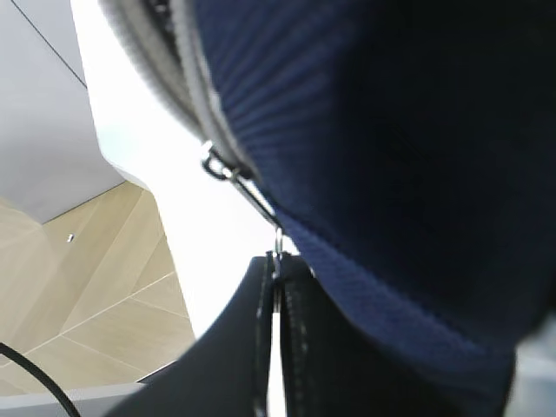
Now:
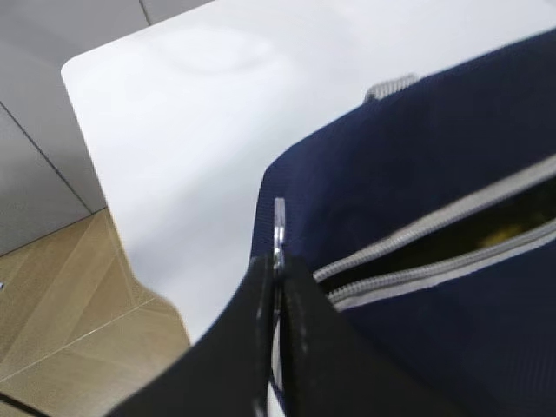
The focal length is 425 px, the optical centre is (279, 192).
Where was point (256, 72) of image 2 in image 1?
out of view
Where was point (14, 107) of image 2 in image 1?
[61, 46]
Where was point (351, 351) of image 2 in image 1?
on the gripper
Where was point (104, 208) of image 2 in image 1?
hidden
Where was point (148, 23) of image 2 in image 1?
out of view
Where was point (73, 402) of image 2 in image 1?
[136, 352]
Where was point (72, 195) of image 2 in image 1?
hidden
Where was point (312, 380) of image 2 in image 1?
on the gripper
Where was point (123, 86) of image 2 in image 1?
out of view
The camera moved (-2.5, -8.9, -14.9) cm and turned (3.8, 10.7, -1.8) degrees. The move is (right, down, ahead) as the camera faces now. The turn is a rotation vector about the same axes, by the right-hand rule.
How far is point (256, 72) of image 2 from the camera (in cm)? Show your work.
Match in image 1: out of view, so can't triangulate
Depth ≈ 56.1 cm
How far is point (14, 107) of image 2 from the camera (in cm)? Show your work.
Match in image 1: (61, 46)
Lens distortion: small
Corrected for the turn = (61, 46) rotated by (-3.8, -10.7, 1.8) degrees = (-40, 52)
Parallax in y = 52 - 107 = -55 px
Pixels from centre = 52 - 192 = -140 px
Depth = (focal length · move down - pixels from centre · move ahead) / parallax = (425 · (-8.9) - (-140) · (-14.9)) / (-55) = (-3782.5 - 2086) / (-55) = -5868.5 / (-55) = 106.7 cm
